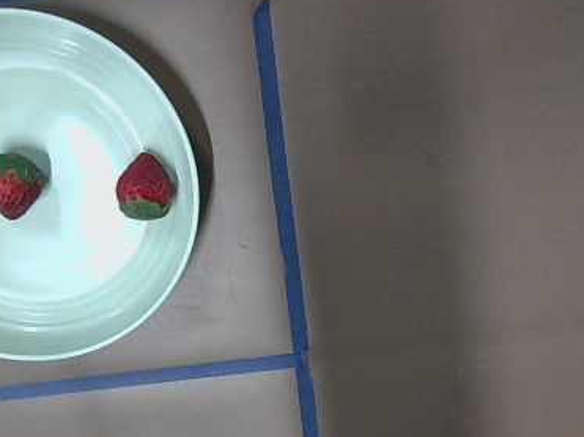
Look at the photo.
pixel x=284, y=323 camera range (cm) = 44
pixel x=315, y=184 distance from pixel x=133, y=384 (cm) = 17
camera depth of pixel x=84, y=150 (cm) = 41
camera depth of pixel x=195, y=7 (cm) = 40
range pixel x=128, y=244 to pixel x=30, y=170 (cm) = 7
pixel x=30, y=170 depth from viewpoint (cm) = 40
